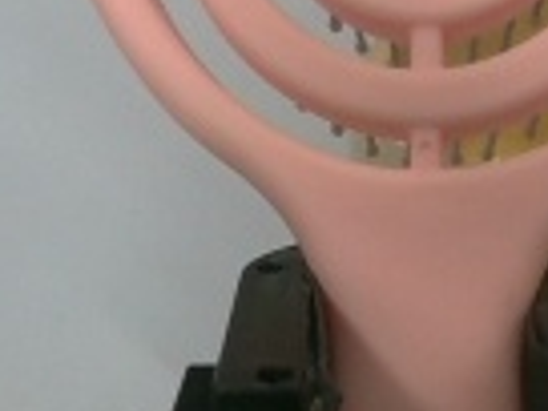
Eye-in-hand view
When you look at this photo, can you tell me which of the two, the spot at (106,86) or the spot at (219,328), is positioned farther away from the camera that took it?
the spot at (106,86)
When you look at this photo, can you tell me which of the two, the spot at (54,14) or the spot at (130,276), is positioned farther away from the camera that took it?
the spot at (54,14)
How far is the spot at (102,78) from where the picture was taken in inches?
12 in
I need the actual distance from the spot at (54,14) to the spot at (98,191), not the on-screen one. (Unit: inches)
3 in
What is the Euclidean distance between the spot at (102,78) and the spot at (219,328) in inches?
4 in
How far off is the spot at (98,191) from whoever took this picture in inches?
11 in
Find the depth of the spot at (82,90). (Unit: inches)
12 in
